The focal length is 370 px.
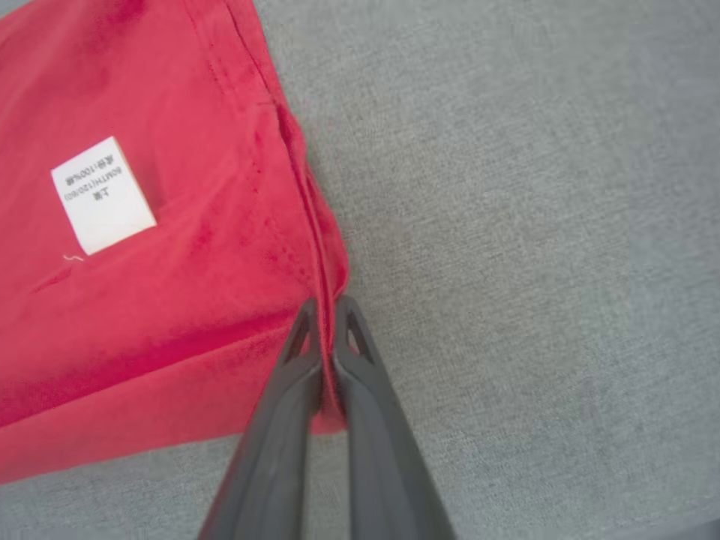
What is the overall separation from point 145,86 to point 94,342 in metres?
0.112

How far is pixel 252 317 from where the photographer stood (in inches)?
5.27

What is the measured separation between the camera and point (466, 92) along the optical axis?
0.148 meters

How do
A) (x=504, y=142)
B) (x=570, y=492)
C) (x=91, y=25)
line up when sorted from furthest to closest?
(x=91, y=25), (x=504, y=142), (x=570, y=492)

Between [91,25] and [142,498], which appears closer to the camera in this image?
[142,498]

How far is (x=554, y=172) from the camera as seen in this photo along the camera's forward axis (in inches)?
5.47

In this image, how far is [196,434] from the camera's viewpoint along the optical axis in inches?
5.08

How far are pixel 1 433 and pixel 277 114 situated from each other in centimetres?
16.9

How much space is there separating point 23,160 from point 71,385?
4.09 inches

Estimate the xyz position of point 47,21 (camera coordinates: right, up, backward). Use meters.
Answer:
(-0.150, 0.120, -0.171)

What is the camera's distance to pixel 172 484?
12.6 cm

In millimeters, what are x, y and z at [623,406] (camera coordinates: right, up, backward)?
(88, -45, -122)

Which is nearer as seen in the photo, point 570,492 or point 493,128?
point 570,492

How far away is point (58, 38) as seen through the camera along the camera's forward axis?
16.6cm

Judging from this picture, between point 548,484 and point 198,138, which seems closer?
point 548,484

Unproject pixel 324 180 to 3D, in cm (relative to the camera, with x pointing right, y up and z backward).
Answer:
(-1.4, 3.4, -14.3)

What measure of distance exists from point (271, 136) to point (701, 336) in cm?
16.9

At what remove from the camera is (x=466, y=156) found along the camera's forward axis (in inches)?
5.58

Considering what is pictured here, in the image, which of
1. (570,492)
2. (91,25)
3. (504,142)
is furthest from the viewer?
(91,25)

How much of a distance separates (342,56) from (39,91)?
0.457ft

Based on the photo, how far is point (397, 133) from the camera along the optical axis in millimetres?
146

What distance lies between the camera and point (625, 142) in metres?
0.140

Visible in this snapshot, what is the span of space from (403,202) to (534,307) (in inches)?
2.33
